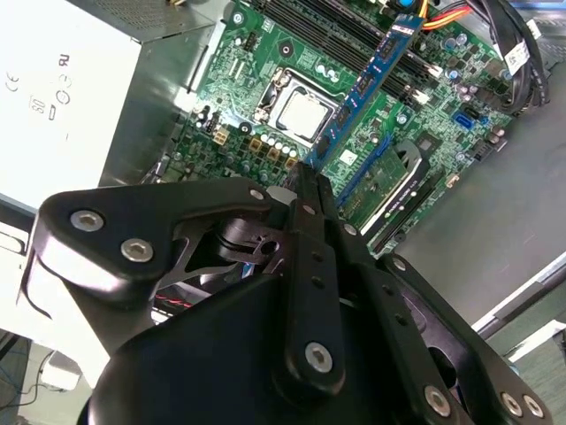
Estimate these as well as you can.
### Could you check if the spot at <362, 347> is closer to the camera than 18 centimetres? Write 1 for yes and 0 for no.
1

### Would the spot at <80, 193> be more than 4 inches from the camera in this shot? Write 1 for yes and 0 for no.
0

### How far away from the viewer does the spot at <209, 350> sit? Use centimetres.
6.5 centimetres from the camera.

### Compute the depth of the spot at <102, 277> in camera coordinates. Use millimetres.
That's 69 millimetres.

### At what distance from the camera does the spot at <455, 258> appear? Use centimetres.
Close to 27.7 centimetres.

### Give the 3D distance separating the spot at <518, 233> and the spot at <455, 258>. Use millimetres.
Looks like 55 millimetres.

